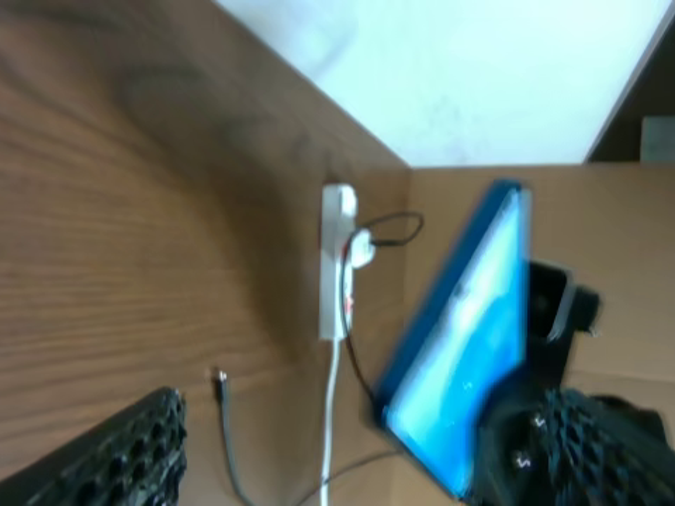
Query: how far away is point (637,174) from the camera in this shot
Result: 82.2 cm, roughly.
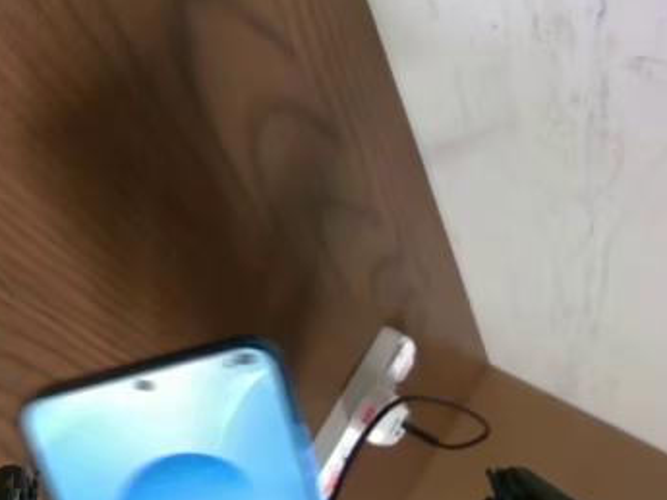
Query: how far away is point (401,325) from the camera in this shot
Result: 67.8 cm, roughly.
